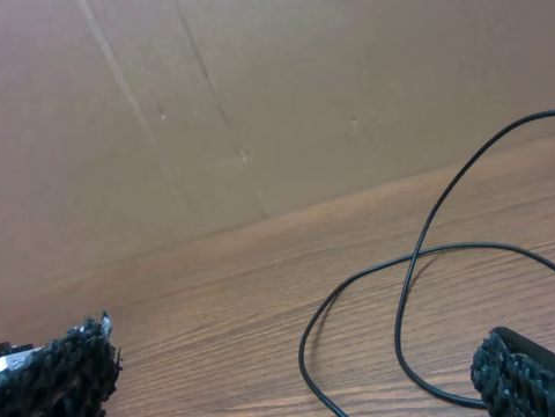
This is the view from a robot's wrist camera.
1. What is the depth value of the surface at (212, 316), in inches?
It's 18.3 inches away.
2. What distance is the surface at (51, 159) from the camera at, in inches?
The depth is 27.0 inches.
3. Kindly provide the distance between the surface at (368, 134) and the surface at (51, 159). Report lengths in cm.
The distance is about 55.1 centimeters.
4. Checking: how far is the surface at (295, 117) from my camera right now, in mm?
Looks like 590 millimeters.
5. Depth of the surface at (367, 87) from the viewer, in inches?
Estimated at 21.8 inches.
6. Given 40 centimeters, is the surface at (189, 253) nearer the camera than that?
no
